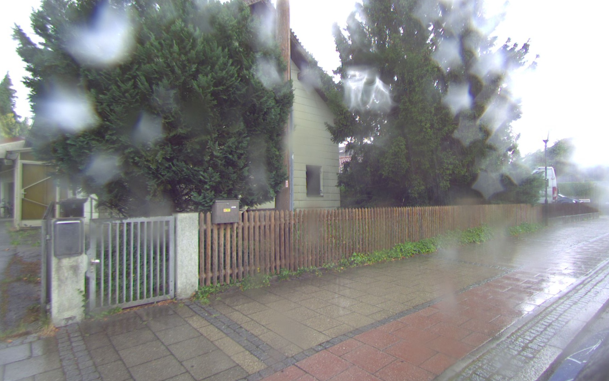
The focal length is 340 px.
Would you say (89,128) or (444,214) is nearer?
(89,128)

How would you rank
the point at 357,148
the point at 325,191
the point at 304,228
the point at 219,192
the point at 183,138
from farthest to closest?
the point at 325,191 > the point at 357,148 > the point at 304,228 > the point at 219,192 > the point at 183,138

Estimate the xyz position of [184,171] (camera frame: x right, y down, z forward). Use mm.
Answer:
(-1629, -244, 4603)

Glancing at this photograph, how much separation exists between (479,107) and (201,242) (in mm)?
8469

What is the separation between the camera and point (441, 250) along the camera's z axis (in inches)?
326

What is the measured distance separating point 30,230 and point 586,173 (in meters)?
38.0

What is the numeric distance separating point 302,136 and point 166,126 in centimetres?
841

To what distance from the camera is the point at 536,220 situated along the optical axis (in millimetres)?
13791

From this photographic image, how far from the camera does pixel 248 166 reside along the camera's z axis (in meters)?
5.02

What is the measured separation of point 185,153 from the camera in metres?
5.51

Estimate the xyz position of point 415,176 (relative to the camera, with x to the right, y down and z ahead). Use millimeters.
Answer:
(3116, -392, 9398)

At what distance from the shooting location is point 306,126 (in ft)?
41.4

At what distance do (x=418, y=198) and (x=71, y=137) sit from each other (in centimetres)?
966

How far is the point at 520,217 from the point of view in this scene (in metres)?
12.6

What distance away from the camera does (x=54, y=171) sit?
5.57m

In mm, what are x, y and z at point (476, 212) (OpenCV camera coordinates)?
(5199, 623, 10142)

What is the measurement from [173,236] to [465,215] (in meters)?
8.27

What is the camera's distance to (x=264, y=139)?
5.30 metres

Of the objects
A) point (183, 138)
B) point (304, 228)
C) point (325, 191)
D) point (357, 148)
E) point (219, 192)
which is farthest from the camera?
point (325, 191)

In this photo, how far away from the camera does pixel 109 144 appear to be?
13.5ft

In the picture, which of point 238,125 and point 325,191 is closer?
point 238,125

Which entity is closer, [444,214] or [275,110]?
[275,110]

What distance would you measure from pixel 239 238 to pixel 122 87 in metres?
2.41
